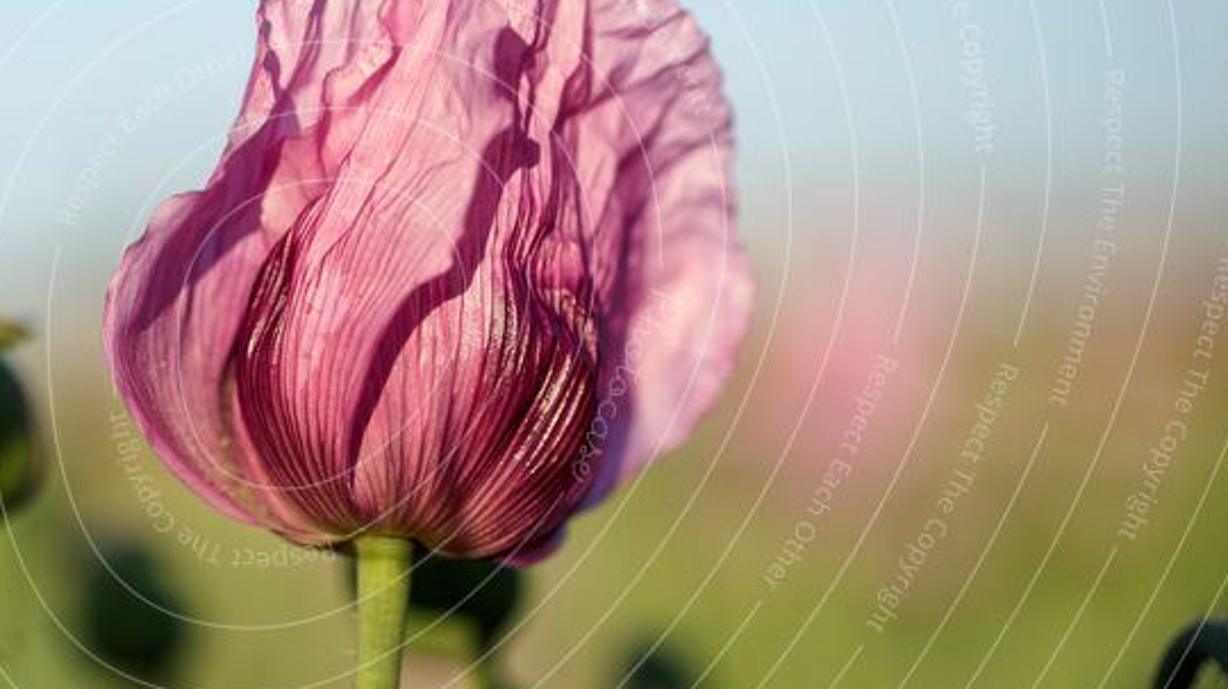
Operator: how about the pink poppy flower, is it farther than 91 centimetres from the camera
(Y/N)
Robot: N
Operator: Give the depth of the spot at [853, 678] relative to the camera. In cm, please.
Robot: That's 50.4 centimetres.
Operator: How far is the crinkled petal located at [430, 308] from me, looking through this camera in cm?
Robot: 41.6 centimetres from the camera.
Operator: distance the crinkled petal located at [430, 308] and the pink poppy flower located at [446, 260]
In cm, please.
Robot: Around 0.8 centimetres.
